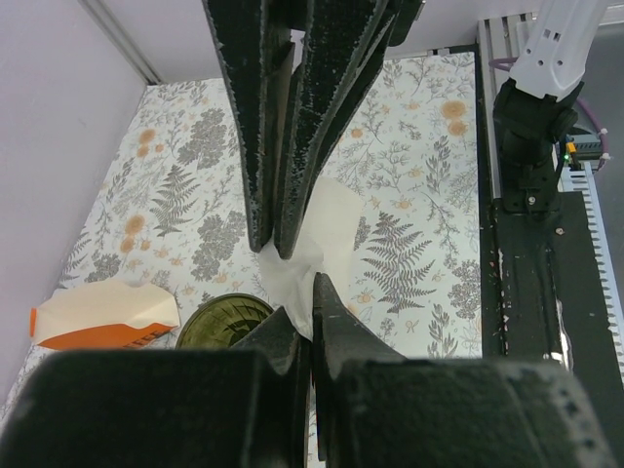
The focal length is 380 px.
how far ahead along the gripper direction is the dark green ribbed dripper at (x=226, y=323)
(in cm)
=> 9.0 cm.
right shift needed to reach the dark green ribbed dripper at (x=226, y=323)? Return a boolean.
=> False
